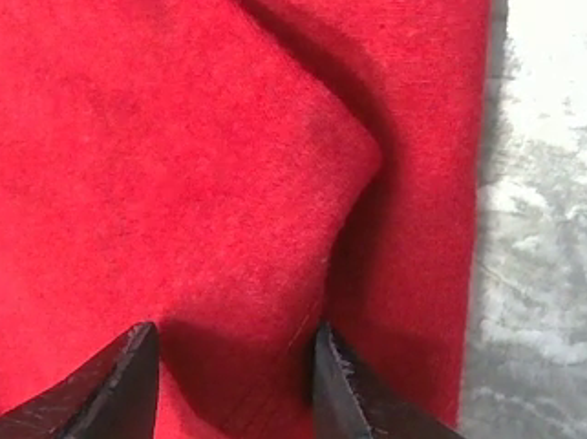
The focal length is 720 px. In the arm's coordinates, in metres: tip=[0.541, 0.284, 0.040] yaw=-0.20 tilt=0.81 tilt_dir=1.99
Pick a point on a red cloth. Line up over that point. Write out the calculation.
Red cloth: at (74, 81)
Going straight down, the gripper lands at: (232, 341)
Gap right in the picture ≈ -0.047 m
Gap up in the picture ≈ 0.052 m
Picture right, in the arm's axes = (cos(yaw), sin(yaw)) = (cos(-0.20), sin(-0.20)) = (0.980, -0.199)
Picture up, in the arm's axes = (-sin(yaw), cos(yaw)) = (0.199, 0.980)
Move = gap right × picture right + gap up × picture up = -0.047 × (0.980, -0.199) + 0.052 × (0.199, 0.980) = (-0.036, 0.060) m
New position = tip + move = (0.541, 0.284) + (-0.036, 0.060) = (0.505, 0.344) m
Length of the move = √((-0.036)² + 0.060²) = 0.070 m
Lined up to begin with (within 0.02 m)? 0.070 ≥ 0.02, so no
